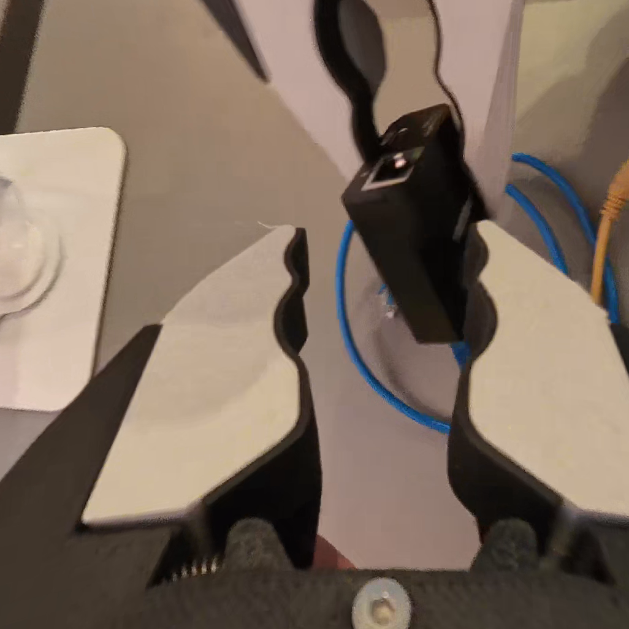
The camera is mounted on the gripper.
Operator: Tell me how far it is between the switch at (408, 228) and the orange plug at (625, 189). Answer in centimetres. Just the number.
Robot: 21.5
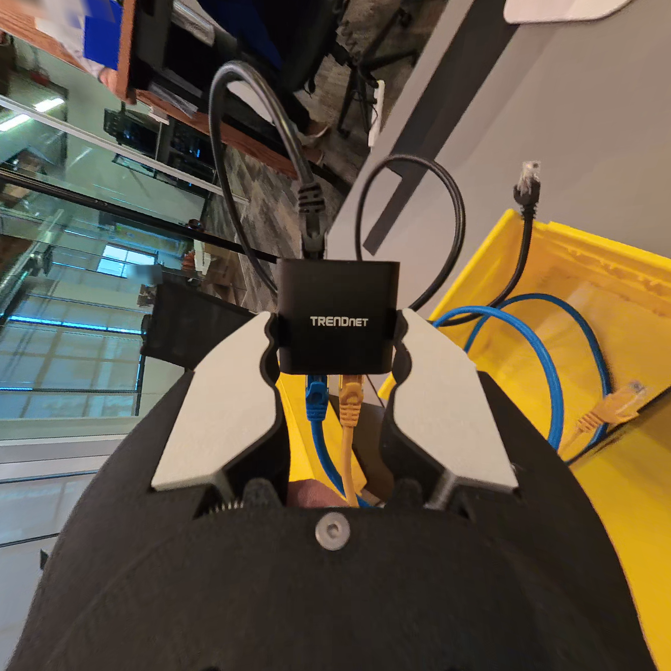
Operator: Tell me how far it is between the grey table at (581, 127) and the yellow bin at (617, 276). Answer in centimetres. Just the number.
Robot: 18.7
